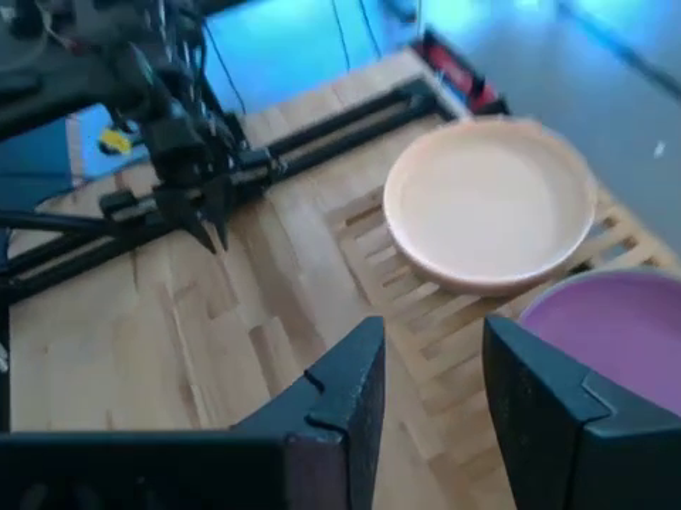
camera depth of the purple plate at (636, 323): 0.343 meters
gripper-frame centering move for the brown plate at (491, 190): Right: 0.085 meters, then down: 0.039 meters
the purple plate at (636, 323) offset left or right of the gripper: Right: 0.174 meters
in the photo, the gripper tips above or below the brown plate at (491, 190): Below
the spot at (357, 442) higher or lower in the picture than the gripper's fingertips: Lower
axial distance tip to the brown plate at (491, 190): 0.336 meters
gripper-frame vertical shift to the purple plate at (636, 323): Down: 0.112 meters
